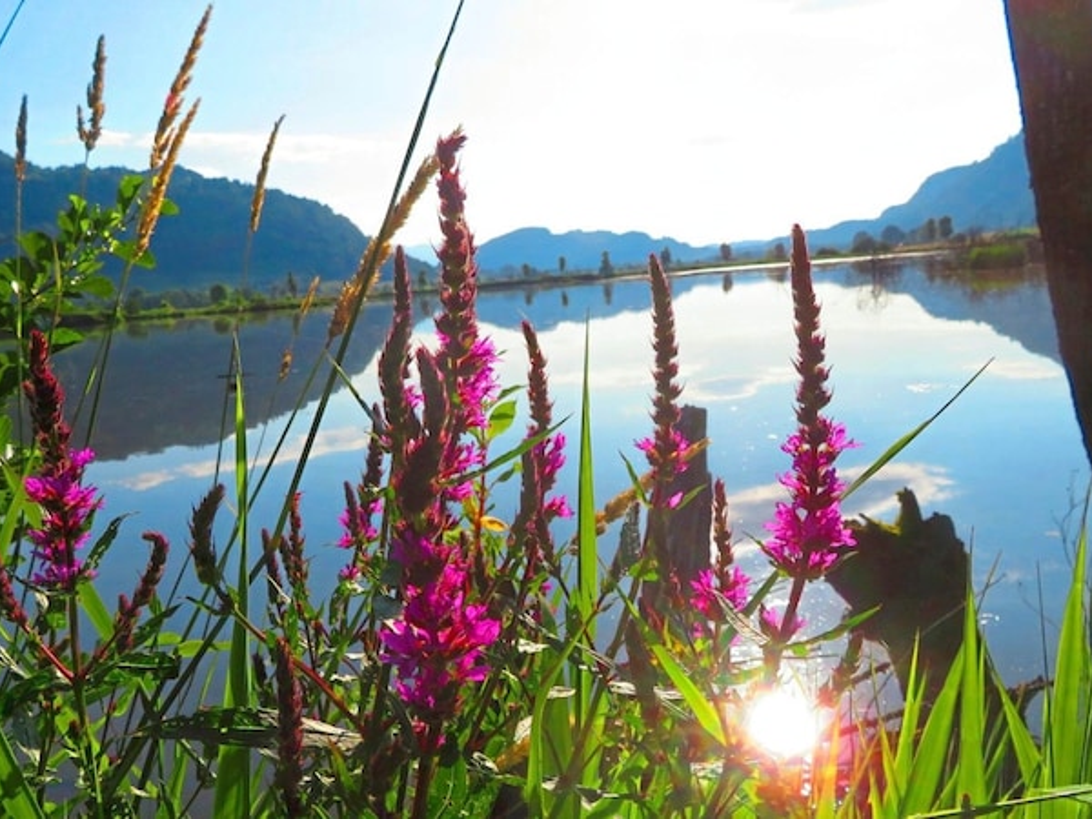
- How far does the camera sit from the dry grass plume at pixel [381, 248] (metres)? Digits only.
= 0.66
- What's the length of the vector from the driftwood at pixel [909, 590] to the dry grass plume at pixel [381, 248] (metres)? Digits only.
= 1.42
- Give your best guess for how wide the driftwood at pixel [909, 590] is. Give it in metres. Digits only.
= 0.22
